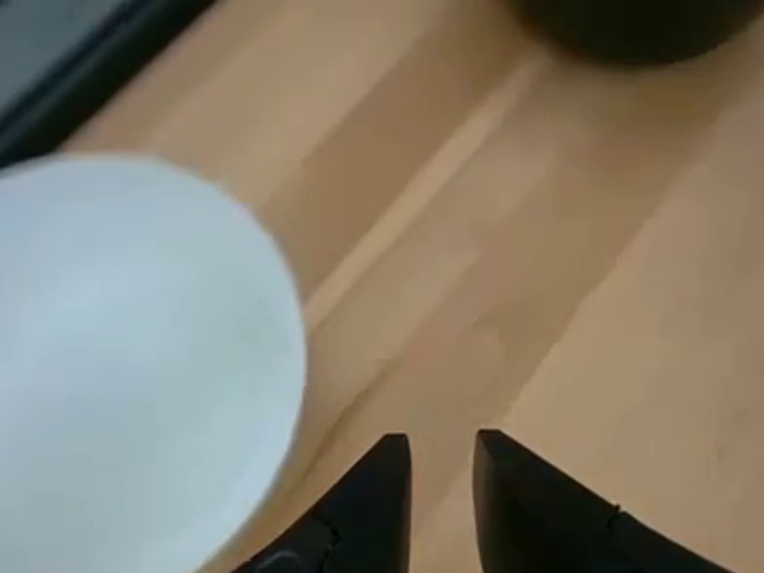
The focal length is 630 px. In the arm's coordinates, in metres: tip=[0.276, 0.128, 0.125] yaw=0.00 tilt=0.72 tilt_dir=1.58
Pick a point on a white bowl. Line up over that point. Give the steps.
White bowl: at (59, 379)
Going straight down, the gripper lands at: (412, 540)
Offset right in the image ≈ -0.142 m
Offset up in the image ≈ 0.063 m
Image right, in the arm's axes = (cos(yaw), sin(yaw)) = (cos(0.00), sin(0.00)) = (1.000, 0.000)
Image up, in the arm's axes = (-sin(yaw), cos(yaw)) = (0.000, 1.000)
Move = offset right · image right + offset up · image up = -0.142 · (1.000, 0.000) + 0.063 · (0.000, 1.000) = (-0.142, 0.063) m
New position = tip + move = (0.276, 0.128) + (-0.142, 0.063) = (0.134, 0.191) m
Length of the move = √((-0.142)² + 0.063²) = 0.155 m
Already lined up (within 0.02 m)? 0.155 ≥ 0.02, so no
